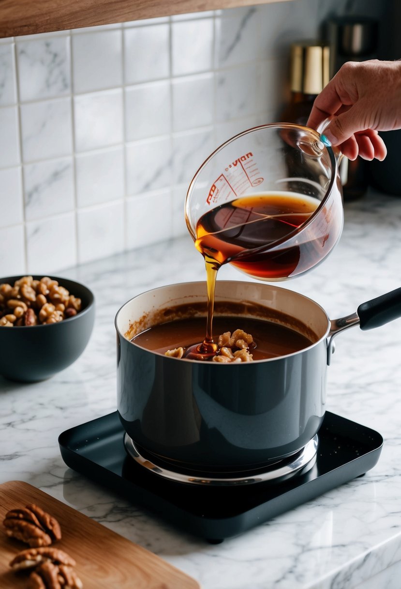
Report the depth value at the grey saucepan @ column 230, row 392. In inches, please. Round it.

38 in

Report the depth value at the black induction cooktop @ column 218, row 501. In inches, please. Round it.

40 in

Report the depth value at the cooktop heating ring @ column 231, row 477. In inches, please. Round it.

40 in

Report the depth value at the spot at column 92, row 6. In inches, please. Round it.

43 in

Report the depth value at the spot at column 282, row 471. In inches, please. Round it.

41 in

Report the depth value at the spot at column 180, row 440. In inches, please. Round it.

39 in

